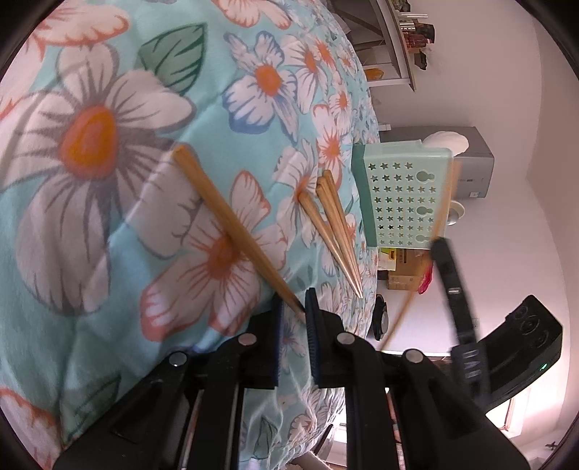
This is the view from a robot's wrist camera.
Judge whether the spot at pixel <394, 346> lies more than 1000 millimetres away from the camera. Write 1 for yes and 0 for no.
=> 1
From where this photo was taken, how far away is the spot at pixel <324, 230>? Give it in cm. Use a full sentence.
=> The camera is separated from the spot at pixel <324, 230> by 15.3 centimetres.
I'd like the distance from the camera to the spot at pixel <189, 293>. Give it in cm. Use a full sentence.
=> The spot at pixel <189, 293> has a depth from the camera of 6.2 centimetres.
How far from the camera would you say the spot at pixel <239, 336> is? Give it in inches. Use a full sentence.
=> The spot at pixel <239, 336> lies at roughly 3.0 inches from the camera.
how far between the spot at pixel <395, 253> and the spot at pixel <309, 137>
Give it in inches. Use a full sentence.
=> The spot at pixel <395, 253> and the spot at pixel <309, 137> are 66.7 inches apart.
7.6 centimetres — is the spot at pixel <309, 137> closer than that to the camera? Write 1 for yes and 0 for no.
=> 0
